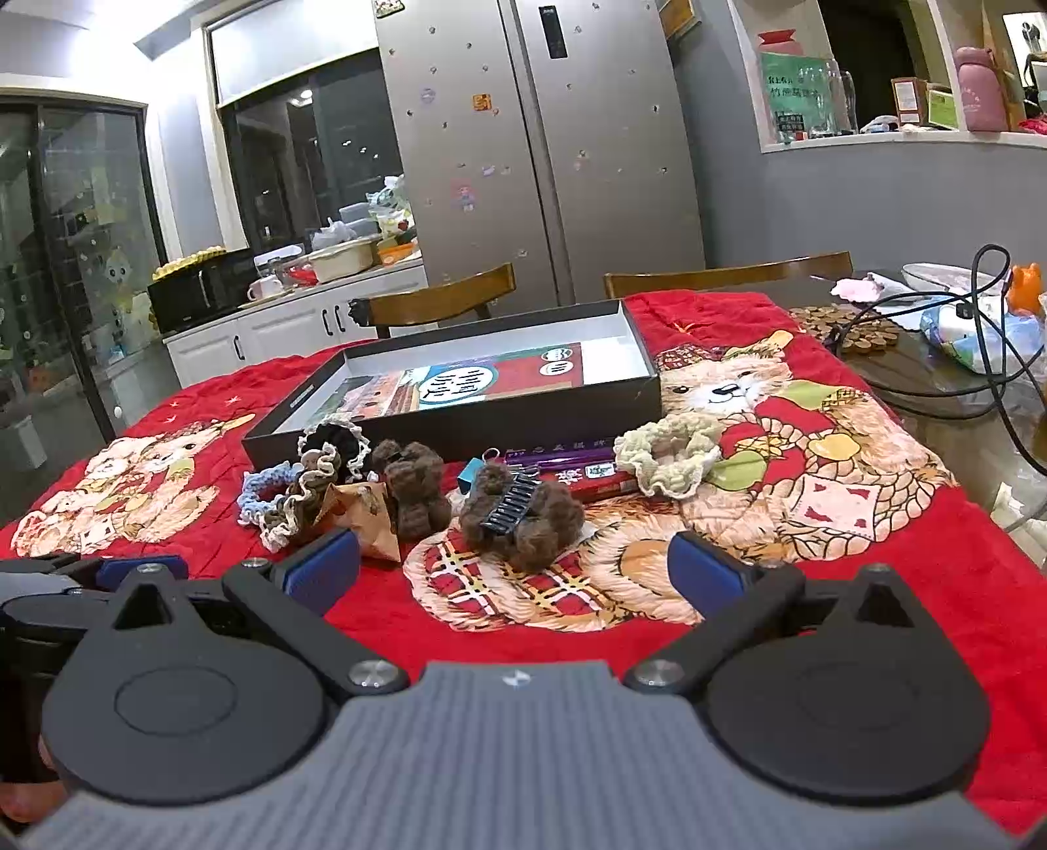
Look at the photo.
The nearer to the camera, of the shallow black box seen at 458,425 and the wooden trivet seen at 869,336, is the shallow black box.
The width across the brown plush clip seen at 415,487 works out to 3.5 centimeters.
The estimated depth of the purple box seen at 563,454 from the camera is 29.8 centimeters.
